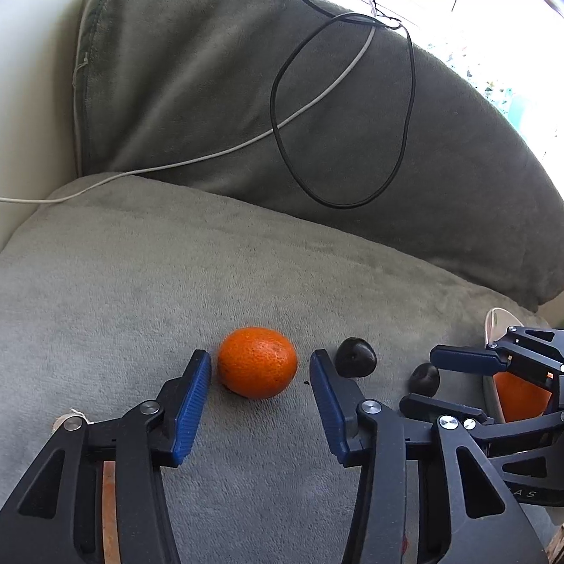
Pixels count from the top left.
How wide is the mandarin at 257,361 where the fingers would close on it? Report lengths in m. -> 0.04 m
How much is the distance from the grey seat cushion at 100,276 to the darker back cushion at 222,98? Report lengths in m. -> 0.15 m
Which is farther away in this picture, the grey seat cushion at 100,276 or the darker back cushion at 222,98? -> the darker back cushion
